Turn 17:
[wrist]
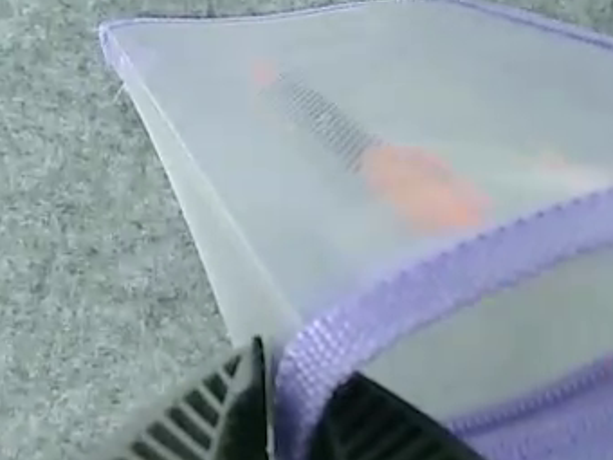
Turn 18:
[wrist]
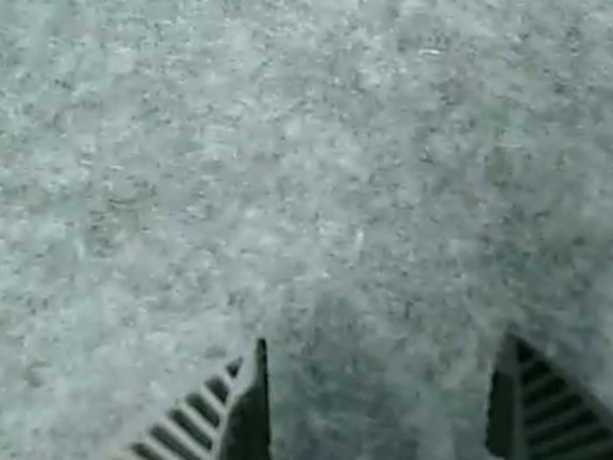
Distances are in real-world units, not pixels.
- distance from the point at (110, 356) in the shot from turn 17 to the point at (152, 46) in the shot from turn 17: 11cm
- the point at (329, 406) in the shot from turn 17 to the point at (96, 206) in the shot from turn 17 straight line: 19cm
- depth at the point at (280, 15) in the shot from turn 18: 18cm
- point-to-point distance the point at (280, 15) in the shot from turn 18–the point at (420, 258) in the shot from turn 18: 6cm
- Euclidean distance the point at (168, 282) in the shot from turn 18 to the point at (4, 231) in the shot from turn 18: 3cm
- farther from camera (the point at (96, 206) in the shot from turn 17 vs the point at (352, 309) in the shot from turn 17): the point at (96, 206) in the shot from turn 17
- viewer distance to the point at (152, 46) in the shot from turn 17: 26cm
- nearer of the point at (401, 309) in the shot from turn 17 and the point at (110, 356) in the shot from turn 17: the point at (401, 309) in the shot from turn 17
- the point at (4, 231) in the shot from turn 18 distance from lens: 16cm
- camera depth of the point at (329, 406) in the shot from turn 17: 11cm
